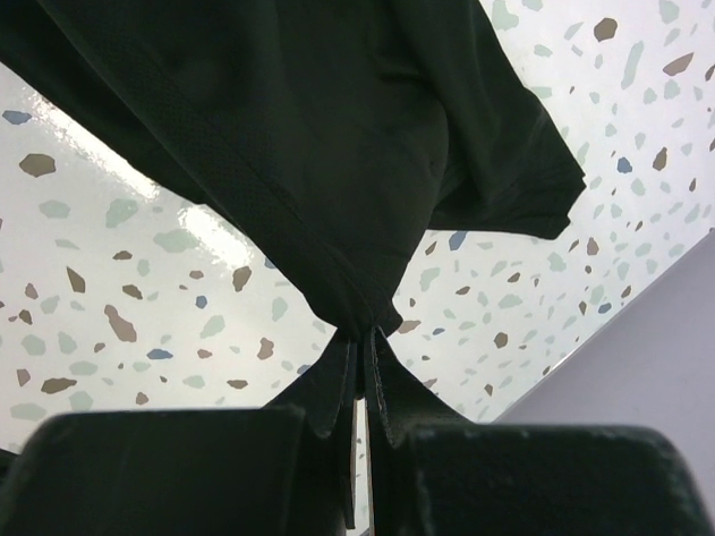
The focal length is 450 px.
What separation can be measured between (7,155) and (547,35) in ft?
1.07

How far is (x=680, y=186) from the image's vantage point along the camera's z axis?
390 mm

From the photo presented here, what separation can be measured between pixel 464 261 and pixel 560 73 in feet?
0.49

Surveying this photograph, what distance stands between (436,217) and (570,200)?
12.2cm

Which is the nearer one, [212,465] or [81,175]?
[212,465]

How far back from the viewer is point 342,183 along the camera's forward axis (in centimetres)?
24.5

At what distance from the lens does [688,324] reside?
17.49 inches

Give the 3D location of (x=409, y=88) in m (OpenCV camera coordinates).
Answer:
(0.031, -0.106, 0.265)

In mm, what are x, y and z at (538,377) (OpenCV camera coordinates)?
(186, 113, 451)

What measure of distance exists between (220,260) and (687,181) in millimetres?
404

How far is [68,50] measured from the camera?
212 millimetres

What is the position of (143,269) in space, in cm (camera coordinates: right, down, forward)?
(-13.3, 0.1, 27.8)

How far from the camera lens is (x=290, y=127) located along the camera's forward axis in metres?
0.24

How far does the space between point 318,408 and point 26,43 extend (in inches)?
9.10

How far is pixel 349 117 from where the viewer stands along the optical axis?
10.06 inches

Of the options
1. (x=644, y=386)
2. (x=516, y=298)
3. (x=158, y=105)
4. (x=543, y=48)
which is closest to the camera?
(x=158, y=105)

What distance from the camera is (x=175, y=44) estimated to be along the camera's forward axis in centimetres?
20.4

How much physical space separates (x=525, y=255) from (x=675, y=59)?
0.18m

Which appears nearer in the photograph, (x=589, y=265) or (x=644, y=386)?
(x=589, y=265)

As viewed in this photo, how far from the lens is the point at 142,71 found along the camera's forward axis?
0.537 feet

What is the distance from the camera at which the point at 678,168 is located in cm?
38.0

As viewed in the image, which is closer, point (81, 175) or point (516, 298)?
point (81, 175)

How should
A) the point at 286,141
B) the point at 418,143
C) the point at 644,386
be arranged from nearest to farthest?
the point at 286,141 < the point at 418,143 < the point at 644,386
